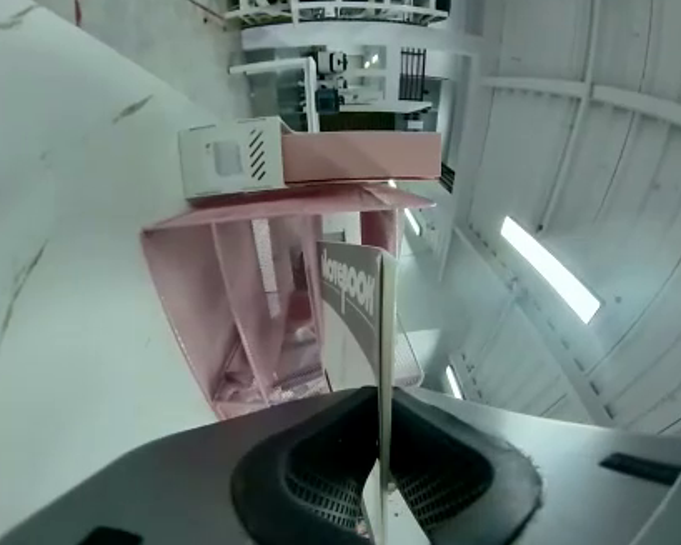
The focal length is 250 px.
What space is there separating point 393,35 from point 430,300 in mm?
3626

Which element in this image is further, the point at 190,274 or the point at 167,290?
the point at 190,274

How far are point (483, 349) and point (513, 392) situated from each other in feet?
2.451

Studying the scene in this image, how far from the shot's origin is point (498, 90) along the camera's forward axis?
7.037ft

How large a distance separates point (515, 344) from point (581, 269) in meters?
1.222

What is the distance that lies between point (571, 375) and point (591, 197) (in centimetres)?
145.5

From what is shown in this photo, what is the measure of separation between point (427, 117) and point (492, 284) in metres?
3.367

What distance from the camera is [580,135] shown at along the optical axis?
4.213ft

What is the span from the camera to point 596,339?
132.8 cm

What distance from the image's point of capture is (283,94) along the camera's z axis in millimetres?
2644

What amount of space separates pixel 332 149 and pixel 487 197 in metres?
3.208

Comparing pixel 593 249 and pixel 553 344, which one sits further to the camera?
pixel 553 344

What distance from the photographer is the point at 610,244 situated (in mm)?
1189

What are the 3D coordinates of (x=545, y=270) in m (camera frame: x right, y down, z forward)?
(1.510, 0.000, 1.501)

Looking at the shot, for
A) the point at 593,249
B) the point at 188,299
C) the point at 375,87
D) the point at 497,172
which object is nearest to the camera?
the point at 188,299

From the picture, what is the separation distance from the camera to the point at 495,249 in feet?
8.836

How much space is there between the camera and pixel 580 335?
1.494m

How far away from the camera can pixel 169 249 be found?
254mm

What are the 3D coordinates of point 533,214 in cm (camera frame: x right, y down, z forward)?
(187.5, -56.9, 198.6)

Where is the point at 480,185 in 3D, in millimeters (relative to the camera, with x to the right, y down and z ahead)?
(1820, -1148, 2872)

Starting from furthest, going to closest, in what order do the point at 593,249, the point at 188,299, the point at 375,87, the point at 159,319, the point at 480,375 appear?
the point at 375,87 > the point at 480,375 > the point at 593,249 > the point at 188,299 > the point at 159,319

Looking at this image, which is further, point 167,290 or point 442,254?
point 442,254

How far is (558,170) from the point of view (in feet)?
5.215
